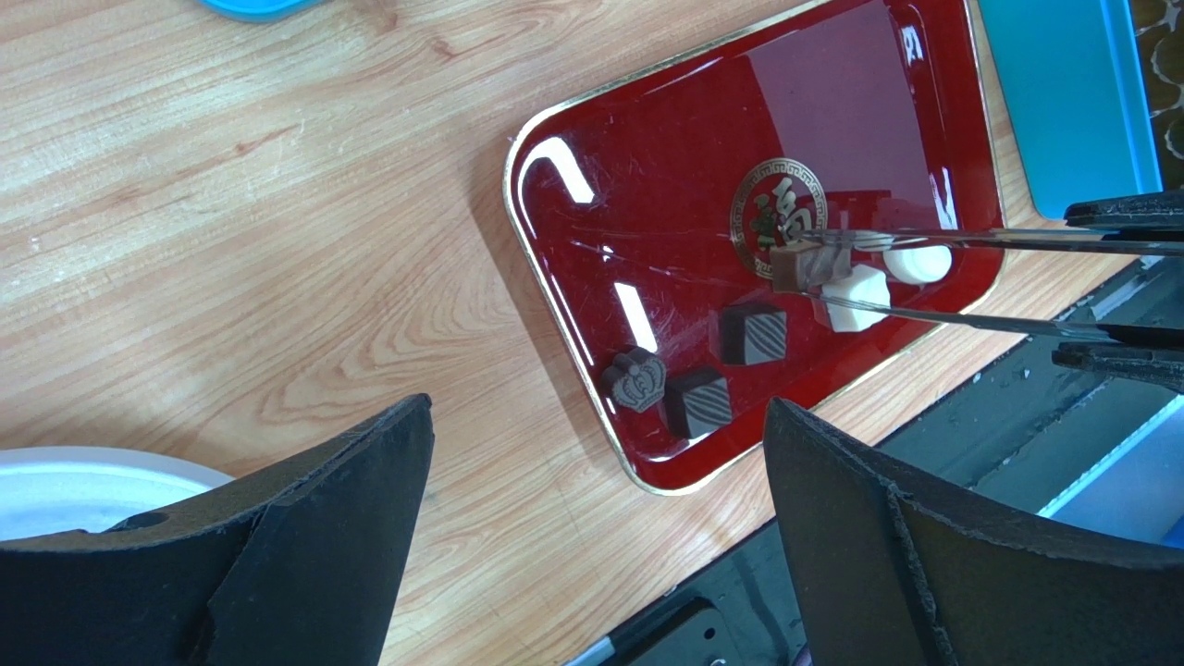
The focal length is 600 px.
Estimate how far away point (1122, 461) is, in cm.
41.7
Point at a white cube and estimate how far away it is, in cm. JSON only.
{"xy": [859, 291], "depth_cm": 28.4}
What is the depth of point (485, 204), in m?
0.229
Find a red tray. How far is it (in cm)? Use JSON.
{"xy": [834, 111], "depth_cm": 27.9}
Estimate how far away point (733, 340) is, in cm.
26.9
